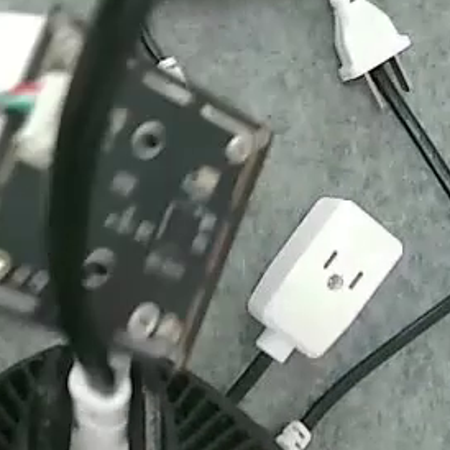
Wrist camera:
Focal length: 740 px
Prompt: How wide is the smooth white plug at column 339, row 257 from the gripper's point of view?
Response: 3.3 centimeters or so.

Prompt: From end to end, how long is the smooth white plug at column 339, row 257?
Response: close to 5.7 centimeters

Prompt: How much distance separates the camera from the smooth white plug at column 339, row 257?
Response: About 24.9 centimeters.

